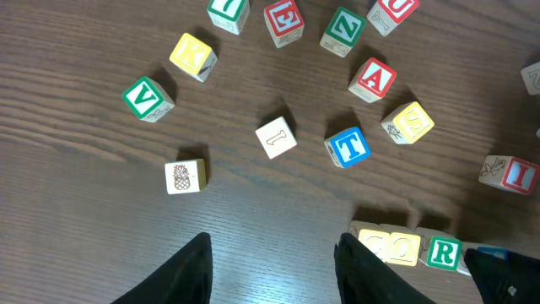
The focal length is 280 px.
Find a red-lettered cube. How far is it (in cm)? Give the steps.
Location: (372, 81)
Edge pixels: (358, 72), (387, 90)
Size in the image = √((387 − 358)² + (90 − 72)²) = 34 px
Real size ≈ 3.2 cm
Distance = focal length × real size / size in the image = 280 × 3.2 / 34 = 26.4 cm
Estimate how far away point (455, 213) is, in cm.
29.0
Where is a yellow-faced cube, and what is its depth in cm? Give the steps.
Location: (194, 57)
Edge pixels: (185, 71), (202, 43)
Size in the image = √((202 − 185)² + (71 − 43)²) = 33 px
Real size ≈ 3.0 cm
Distance = focal length × real size / size in the image = 280 × 3.0 / 33 = 25.5 cm
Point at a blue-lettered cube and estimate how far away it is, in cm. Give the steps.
Location: (348, 148)
Edge pixels: (340, 132), (355, 163)
Size in the image = √((355 − 340)² + (163 − 132)²) = 34 px
Real size ≈ 3.3 cm
Distance = focal length × real size / size in the image = 280 × 3.3 / 34 = 27.2 cm
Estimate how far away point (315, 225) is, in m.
0.29
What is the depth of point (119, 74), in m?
0.28
